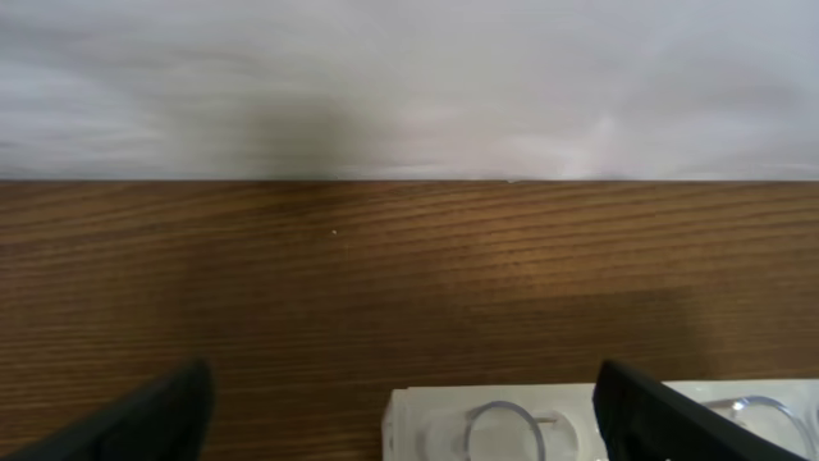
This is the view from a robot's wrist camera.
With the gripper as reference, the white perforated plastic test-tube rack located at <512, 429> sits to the right.
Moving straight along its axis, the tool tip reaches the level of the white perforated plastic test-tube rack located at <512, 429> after 0.013 m.
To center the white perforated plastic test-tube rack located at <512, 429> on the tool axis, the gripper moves 0.032 m right and 0.032 m down.
